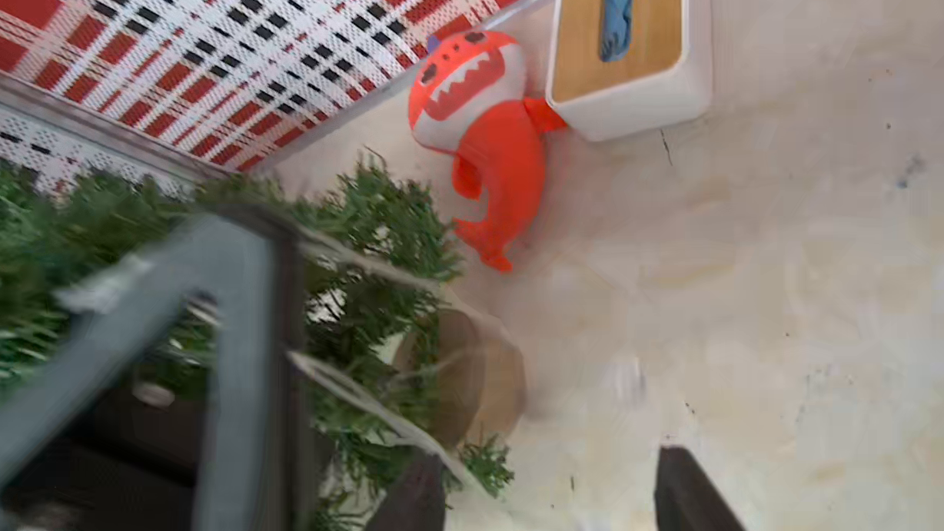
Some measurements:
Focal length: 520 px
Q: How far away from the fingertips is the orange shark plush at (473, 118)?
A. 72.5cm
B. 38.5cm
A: B
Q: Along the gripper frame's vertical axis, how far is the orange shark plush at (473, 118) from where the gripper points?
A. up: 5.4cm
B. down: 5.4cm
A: B
